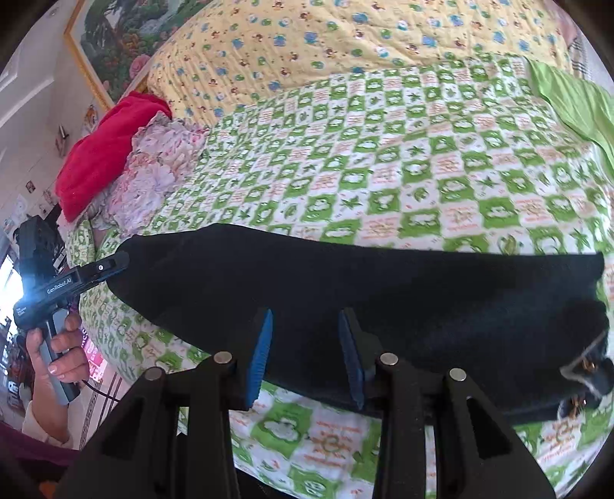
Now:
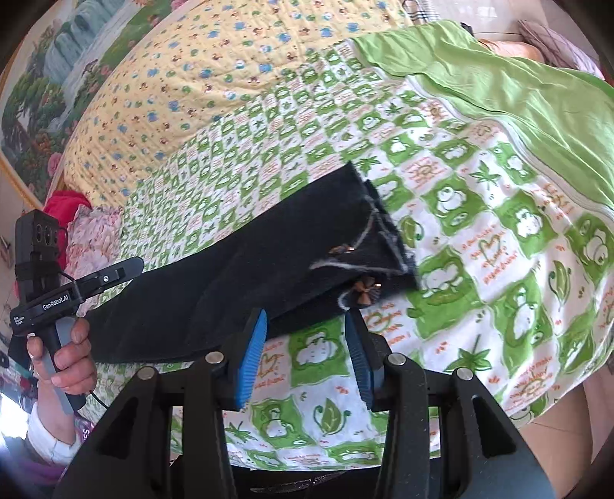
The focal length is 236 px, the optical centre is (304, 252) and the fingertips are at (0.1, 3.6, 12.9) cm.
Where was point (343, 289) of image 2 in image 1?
[563, 399]
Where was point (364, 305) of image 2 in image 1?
[568, 416]
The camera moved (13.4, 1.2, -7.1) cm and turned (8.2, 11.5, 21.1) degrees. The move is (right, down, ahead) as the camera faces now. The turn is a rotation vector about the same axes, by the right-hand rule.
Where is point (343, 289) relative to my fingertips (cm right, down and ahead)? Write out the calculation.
Same point in image 1: (563, 399)
Lens distortion: too large to triangulate
Depth ~ 13.6 cm
Right of the camera = (x - centre x) * depth / focal length = (343 - 304) * 13.6 / 236 = 2.2 cm
Down from the camera = (y - centre y) * depth / focal length = (289 - 252) * 13.6 / 236 = 2.1 cm
Offset = (right, down, depth) - fingertips = (2.2, 2.1, 13.6) - (0.1, 3.6, 12.9) = (2.1, -1.5, 0.7) cm
Between the fingers? maybe
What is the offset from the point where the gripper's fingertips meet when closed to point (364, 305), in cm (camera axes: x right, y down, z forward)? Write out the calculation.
Same point in image 1: (568, 416)
Lens distortion: too large to triangulate
Depth ~ 13.0 cm
Right of the camera = (x - centre x) * depth / focal length = (364 - 304) * 13.0 / 236 = 3.3 cm
Down from the camera = (y - centre y) * depth / focal length = (305 - 252) * 13.0 / 236 = 2.9 cm
Offset = (right, down, depth) - fingertips = (3.3, 2.9, 13.0) - (0.1, 3.6, 12.9) = (3.2, -0.7, 0.1) cm
Between the fingers? maybe
